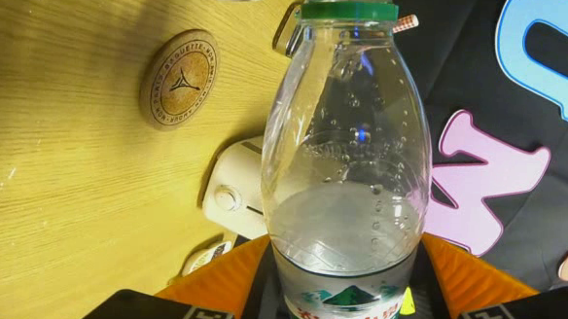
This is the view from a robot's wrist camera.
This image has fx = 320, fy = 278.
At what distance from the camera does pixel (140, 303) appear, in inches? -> around 3.3 in
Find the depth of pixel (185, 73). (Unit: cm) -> around 25.7 cm
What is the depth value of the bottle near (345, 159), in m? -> around 0.092 m
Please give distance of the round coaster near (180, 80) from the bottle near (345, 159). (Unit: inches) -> around 8.2 in
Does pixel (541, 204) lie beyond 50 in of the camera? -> no
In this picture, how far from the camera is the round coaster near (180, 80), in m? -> around 0.255 m
